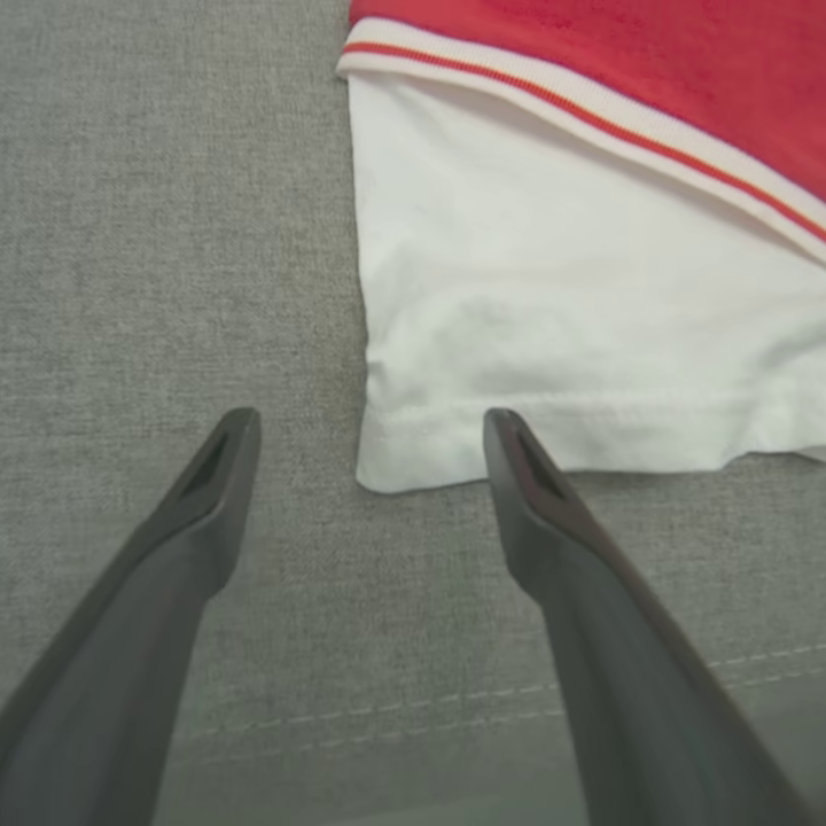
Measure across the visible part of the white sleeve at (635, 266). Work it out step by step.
Physical size: about 11.7 cm
Endpoints: (359, 276), (816, 261)
Size in the image = sqrt((816 - 359)^2 + (276 - 261)^2) = 457 px
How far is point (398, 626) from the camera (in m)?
0.122
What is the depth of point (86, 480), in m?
0.117
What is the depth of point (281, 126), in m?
0.147
